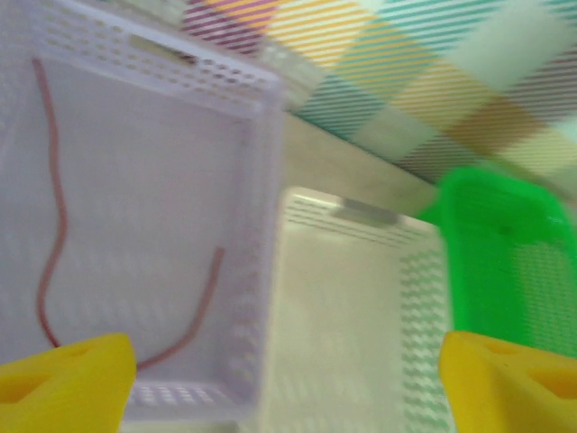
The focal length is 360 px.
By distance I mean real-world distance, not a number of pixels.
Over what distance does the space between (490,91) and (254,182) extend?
28.8 centimetres

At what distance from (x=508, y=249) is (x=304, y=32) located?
0.46 m

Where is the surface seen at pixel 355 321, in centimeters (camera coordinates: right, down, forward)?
(8.6, 12.4, 42.1)

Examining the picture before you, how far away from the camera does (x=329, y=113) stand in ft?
1.59

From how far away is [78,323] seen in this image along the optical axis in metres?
0.31

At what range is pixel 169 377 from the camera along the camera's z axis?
1.070ft

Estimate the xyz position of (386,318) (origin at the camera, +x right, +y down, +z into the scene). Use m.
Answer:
(0.128, 0.126, 0.438)

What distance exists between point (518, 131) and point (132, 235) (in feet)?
1.56

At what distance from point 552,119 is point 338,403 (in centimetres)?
41.4

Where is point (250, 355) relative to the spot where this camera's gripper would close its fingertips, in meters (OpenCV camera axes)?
(-0.029, 0.082, 0.207)

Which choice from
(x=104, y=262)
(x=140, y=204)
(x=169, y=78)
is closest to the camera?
(x=104, y=262)

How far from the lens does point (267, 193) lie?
34.6 centimetres

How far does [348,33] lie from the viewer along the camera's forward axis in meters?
0.37

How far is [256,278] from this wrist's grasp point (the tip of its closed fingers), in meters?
0.23

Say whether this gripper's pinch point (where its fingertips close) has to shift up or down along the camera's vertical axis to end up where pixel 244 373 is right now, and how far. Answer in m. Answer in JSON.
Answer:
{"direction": "down", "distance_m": 0.098}

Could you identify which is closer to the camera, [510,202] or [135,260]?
[135,260]

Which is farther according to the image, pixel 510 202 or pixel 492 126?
pixel 510 202

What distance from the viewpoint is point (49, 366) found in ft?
0.24

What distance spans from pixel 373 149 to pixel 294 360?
325mm

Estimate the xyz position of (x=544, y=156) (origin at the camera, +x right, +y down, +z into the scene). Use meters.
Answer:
(0.353, -0.083, 0.474)

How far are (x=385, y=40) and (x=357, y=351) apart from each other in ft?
1.14

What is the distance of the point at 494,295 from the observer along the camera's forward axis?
530mm

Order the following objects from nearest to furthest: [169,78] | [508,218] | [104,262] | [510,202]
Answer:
[104,262], [169,78], [510,202], [508,218]

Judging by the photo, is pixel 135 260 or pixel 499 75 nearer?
pixel 135 260

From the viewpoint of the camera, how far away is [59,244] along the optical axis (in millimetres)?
320

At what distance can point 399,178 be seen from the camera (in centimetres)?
53.3

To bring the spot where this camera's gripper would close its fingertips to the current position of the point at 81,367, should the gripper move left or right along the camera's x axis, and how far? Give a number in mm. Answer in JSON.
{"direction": "left", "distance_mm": 42}
